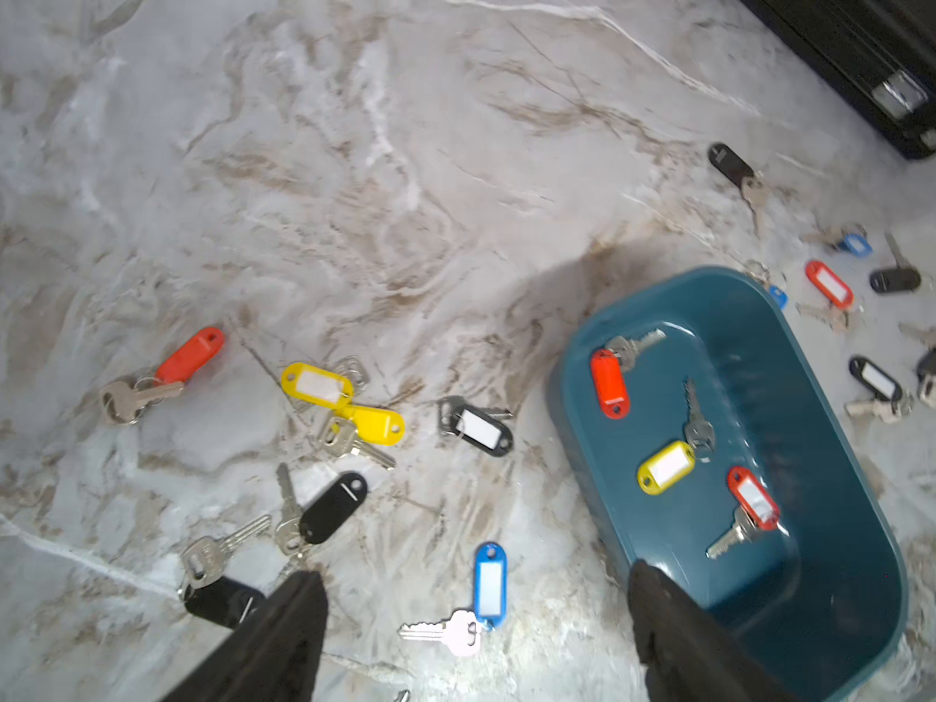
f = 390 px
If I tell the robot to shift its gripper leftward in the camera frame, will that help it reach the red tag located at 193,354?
Yes.
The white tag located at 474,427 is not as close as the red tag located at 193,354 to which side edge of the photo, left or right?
Left.
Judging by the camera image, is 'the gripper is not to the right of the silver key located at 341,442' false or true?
False.
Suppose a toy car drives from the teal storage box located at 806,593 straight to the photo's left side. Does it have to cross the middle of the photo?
Yes.
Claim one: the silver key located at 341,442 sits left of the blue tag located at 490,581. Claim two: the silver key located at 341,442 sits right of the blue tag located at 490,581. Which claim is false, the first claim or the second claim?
The second claim.
